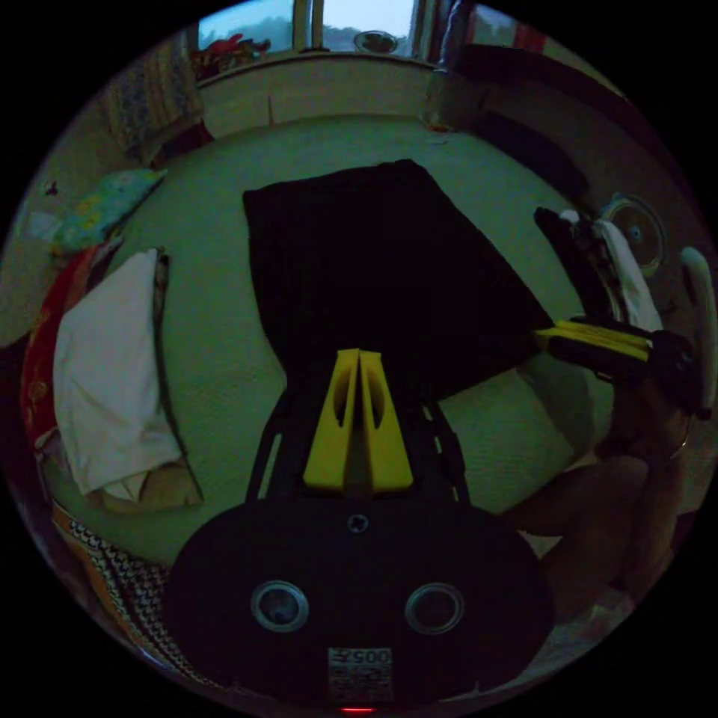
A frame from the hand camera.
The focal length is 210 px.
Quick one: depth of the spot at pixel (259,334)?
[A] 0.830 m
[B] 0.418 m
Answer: [B] 0.418 m
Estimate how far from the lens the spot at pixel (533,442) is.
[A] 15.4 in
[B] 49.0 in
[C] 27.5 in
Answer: [A] 15.4 in
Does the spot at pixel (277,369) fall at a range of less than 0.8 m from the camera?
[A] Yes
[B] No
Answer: [A] Yes
